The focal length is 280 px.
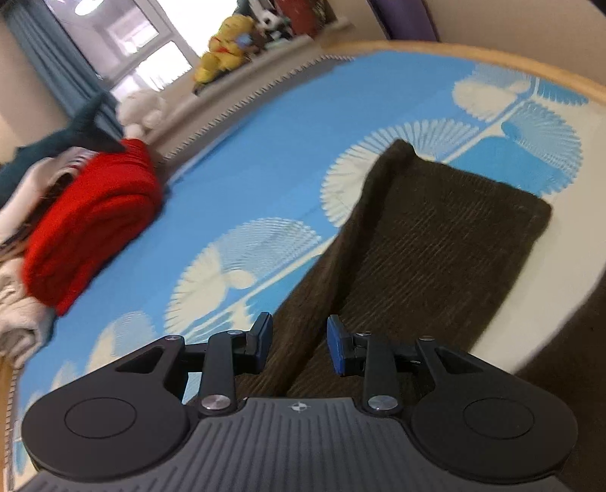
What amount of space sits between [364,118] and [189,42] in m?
1.74

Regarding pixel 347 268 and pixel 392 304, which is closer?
pixel 392 304

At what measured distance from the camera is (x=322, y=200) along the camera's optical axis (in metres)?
0.41

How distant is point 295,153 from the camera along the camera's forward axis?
54.0 cm

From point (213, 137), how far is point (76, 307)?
0.74m

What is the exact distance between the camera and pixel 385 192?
33.1 cm

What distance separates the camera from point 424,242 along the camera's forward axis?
267 mm

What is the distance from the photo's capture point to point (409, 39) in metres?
0.78

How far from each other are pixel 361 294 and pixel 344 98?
20.96 inches

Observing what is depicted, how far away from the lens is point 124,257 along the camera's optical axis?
2.201 feet

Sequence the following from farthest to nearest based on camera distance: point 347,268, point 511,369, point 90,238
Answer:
1. point 90,238
2. point 347,268
3. point 511,369

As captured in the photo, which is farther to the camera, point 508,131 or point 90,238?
point 90,238

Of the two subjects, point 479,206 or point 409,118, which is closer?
point 479,206

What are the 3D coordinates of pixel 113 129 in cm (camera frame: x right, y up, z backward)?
(-111.6, 73.2, -126.1)

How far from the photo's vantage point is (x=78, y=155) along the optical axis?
2.197 feet

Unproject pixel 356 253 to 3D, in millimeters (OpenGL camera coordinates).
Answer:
(55, 1, -293)

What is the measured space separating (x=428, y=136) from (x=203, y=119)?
3.171ft

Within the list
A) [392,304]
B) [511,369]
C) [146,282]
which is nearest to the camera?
[511,369]

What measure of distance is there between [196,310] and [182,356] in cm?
33.8

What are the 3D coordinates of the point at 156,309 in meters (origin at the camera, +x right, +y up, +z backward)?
(-0.263, -0.097, -0.449)

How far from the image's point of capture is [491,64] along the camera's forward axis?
1.255 feet

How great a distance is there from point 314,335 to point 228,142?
719 mm

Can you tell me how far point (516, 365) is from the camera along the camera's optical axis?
16.7 centimetres
